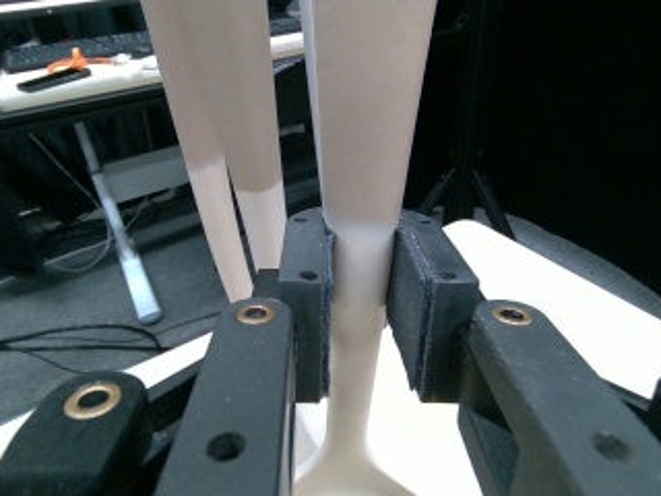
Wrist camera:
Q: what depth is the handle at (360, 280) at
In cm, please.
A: It's about 10.1 cm away.
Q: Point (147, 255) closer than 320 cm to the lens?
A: yes
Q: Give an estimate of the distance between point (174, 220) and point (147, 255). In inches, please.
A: The distance is about 10.2 in.
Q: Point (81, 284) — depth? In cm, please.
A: I'd estimate 158.5 cm.
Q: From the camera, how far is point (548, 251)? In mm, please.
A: Estimated at 1432 mm.
